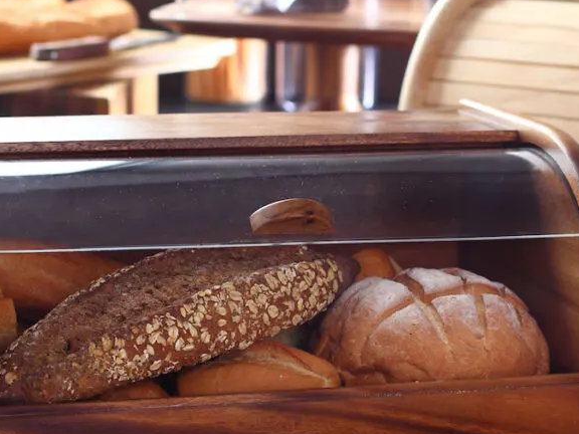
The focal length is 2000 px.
**How long is the round rustic loaf seen at 431,331, as best you can tell? Give it in cm.**
Estimated 14 cm.

**Of the wooden pedestal stand seen at 310,32 and the round rustic loaf seen at 431,331, which is a longer way from the camera?**
Looks like the wooden pedestal stand.

